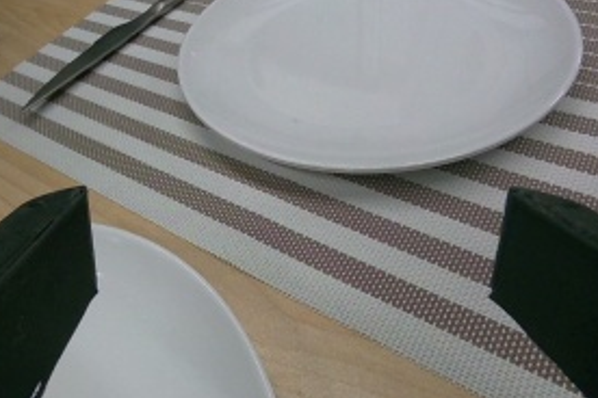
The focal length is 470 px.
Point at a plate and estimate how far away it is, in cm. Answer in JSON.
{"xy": [382, 57], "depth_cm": 25.4}
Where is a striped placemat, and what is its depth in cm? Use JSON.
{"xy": [373, 245], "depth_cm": 18.4}
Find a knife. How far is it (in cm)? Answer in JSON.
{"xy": [113, 40], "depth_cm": 31.3}
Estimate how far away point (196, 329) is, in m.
0.15
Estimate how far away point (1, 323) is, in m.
0.06
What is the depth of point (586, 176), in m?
0.19
